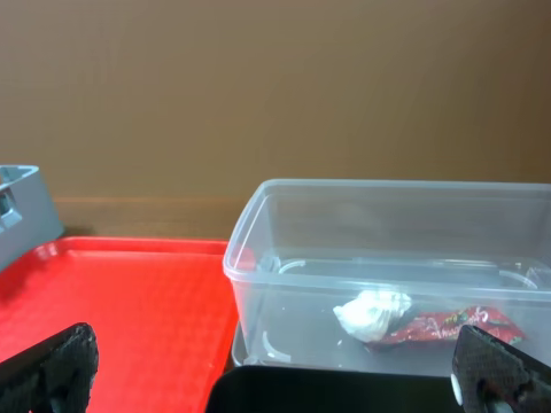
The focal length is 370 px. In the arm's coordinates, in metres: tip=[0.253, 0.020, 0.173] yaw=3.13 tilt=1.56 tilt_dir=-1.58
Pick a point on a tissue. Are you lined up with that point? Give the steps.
Tissue: pixel (373, 314)
Spot straight below the gripper: below the image
Gap right in the image ≈ 0.065 m
Gap up in the image ≈ 0.141 m
Image right, in the arm's axes = (cos(yaw), sin(yaw)) = (cos(3.13), sin(3.13)) = (-1.000, 0.012)
Image up, in the arm's axes = (-sin(yaw), cos(yaw)) = (-0.012, -1.000)
Move = gap right * image right + gap up * image up = 0.065 * (-1.000, 0.012) + 0.141 * (-0.012, -1.000) = (-0.067, -0.140) m
New position = tip + move = (0.253, 0.020) + (-0.067, -0.140) = (0.186, -0.120) m
Distance to move = sqrt((-0.067)^2 + (-0.140)^2) = 0.155 m
Lined up (within 0.02 m)? 0.155 >= 0.02, so no
